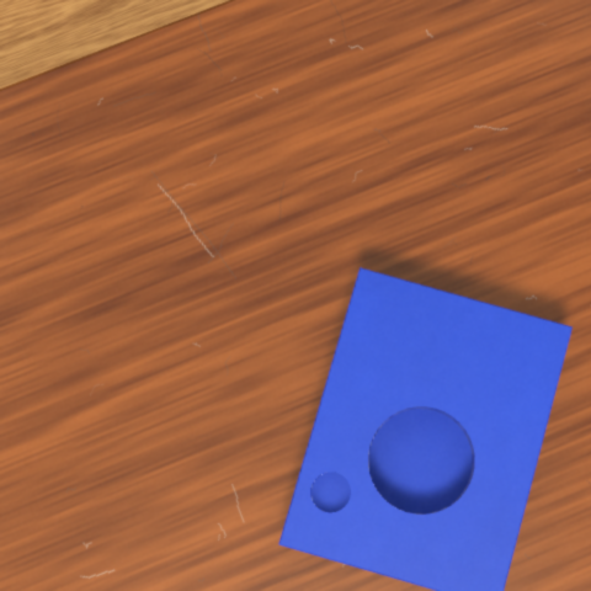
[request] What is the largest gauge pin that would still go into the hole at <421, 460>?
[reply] roughly 4.1 centimeters
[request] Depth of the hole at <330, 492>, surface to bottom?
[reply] roughly 0.4 centimeters
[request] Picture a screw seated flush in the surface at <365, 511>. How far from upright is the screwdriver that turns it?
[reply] roughly 0 degrees
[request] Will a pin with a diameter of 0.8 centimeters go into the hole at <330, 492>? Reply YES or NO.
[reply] YES
